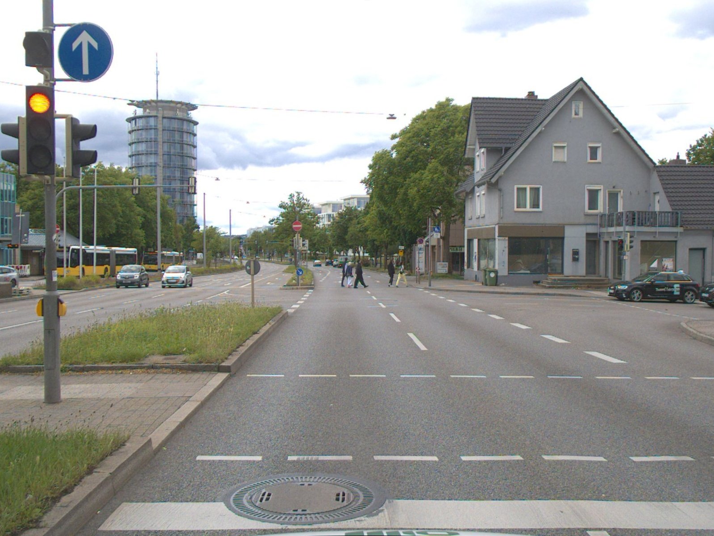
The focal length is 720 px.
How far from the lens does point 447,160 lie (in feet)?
195

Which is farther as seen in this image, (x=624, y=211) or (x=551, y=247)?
(x=551, y=247)

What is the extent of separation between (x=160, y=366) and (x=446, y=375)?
3897 mm

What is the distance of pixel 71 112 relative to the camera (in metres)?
7.63

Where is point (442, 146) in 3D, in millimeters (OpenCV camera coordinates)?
(7111, -9602, 59666)

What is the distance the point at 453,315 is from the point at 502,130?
93.6ft

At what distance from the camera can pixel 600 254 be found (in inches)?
1758

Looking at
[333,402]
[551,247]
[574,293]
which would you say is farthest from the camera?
[551,247]

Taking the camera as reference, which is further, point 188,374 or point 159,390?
point 188,374

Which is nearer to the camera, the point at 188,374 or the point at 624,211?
the point at 188,374

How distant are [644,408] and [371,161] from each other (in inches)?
2239

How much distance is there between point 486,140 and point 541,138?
417 cm

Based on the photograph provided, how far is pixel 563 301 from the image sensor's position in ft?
102

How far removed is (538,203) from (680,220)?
816cm

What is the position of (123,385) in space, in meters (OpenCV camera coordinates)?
(-2.81, 1.35, 8.73)

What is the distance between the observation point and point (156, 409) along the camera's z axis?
24.0 feet

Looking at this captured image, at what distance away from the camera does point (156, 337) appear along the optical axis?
1200 centimetres

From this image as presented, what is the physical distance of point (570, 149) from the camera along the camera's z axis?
144 ft

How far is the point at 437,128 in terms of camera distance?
60502mm

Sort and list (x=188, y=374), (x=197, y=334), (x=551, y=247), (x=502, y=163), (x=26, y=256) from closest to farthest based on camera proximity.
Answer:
(x=188, y=374), (x=197, y=334), (x=502, y=163), (x=551, y=247), (x=26, y=256)

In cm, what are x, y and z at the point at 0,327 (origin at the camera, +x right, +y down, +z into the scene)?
(-916, 144, 1860)

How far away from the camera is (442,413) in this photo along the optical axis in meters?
7.48

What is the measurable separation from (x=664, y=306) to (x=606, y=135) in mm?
16132
